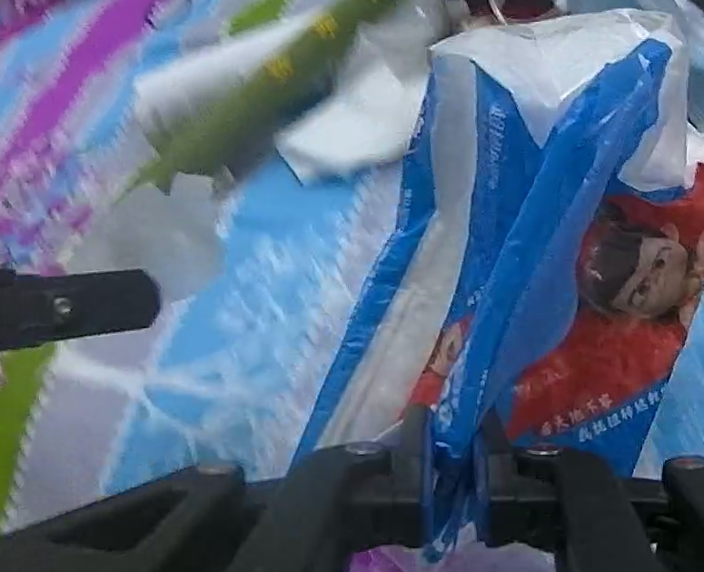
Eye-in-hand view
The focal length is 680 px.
Is the distance from the camera to the spot at [392, 300] greater than the distance to the spot at [235, 142]? no
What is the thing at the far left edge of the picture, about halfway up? It is a dark, rounded bar with a small screw in it.
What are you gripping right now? A blue and white plastic bag or wrapper
If you stretched a string from the spot at [184, 122] straight to the point @ [542, 232], how long would it be (meters)? ~0.366 meters
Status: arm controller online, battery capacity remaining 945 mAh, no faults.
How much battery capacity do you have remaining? I have 945 mAh of battery capacity remaining.
What's the depth of the spot at [166, 214] in this frame (meters)? ~0.210 meters
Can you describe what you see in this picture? A black gripper pinches a blue, white and red plastic package printed with a cartoon child's face, above a colorful striped fabric with green and white crumpled wrappers lying on it.
Which one is more in the foreground, the point @ [542, 232] or the spot at [572, 10]? the point @ [542, 232]
